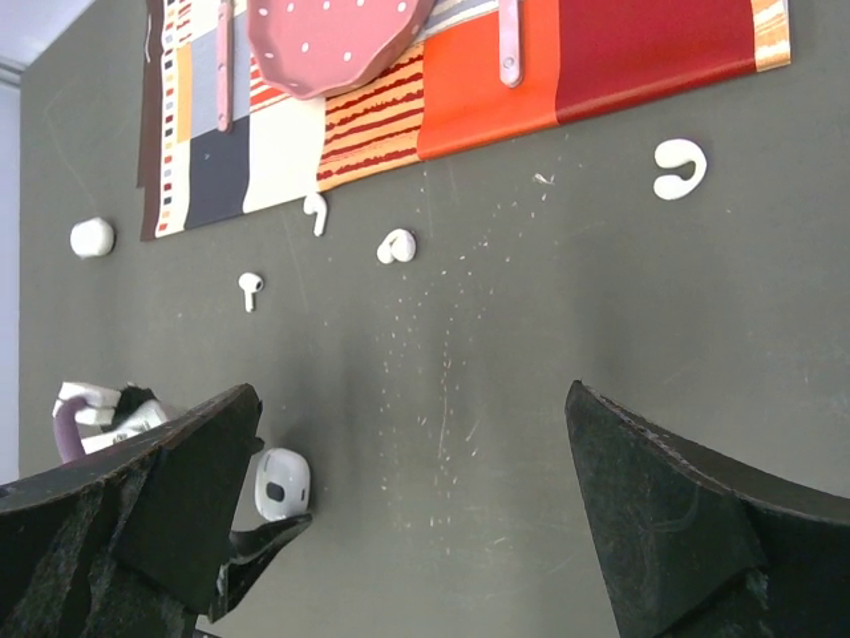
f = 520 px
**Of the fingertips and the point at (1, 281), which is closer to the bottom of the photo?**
The fingertips

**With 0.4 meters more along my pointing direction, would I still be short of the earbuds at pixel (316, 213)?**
No

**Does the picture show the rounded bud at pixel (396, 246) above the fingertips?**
Yes

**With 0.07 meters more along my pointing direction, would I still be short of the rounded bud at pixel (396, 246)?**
Yes

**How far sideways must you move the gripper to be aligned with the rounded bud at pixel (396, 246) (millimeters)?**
left by 14

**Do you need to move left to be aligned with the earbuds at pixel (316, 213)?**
Yes

